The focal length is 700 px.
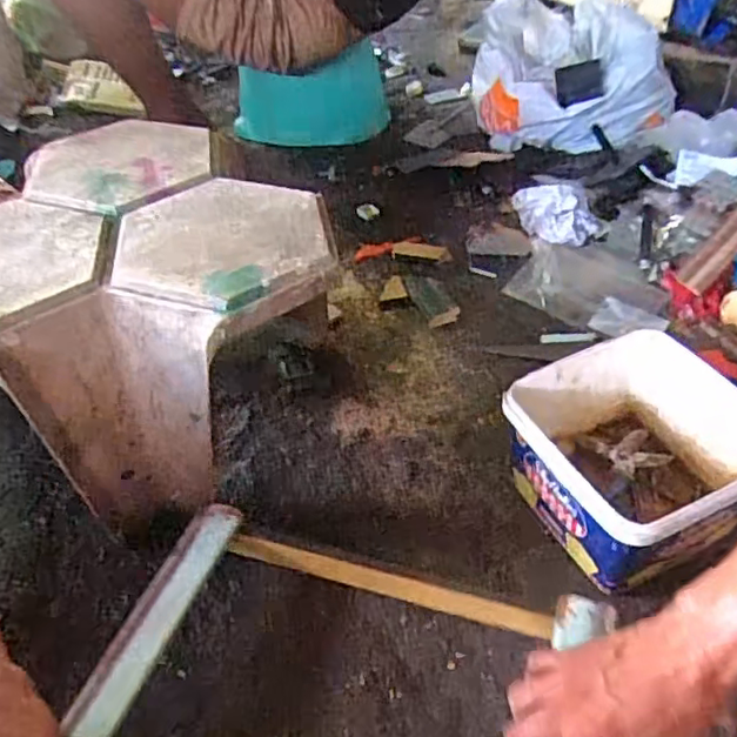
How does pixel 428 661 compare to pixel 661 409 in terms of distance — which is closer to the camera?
pixel 428 661

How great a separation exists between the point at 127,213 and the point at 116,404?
17.9 centimetres

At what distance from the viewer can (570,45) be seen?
116.7cm

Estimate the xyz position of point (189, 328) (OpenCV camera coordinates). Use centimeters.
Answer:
(-14.6, -3.3, 57.3)

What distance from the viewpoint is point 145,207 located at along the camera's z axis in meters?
0.658

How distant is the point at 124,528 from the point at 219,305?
253 millimetres

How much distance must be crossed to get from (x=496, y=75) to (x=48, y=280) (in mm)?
845

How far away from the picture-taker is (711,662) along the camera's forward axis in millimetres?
413

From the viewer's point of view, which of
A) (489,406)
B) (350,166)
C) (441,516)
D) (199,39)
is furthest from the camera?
(350,166)

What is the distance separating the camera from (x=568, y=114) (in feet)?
3.790

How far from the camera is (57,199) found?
2.187 ft

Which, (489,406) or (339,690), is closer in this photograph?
(339,690)

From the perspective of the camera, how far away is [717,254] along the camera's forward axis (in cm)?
86.2

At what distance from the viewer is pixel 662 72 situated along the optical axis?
45.13 inches

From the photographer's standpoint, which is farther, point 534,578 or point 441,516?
point 441,516

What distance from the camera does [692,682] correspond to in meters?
0.415

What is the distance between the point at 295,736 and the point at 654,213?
0.812 metres

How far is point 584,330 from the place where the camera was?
2.948 ft

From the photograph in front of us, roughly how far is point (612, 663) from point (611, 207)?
74.5 cm

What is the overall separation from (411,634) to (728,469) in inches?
13.48

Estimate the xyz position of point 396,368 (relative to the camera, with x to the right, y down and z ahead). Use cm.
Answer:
(3.5, 0.0, 87.0)

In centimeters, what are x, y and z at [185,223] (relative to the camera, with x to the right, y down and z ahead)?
(-16.5, -13.0, 63.3)

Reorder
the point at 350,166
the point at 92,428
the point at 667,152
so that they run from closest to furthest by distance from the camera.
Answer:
the point at 92,428
the point at 667,152
the point at 350,166
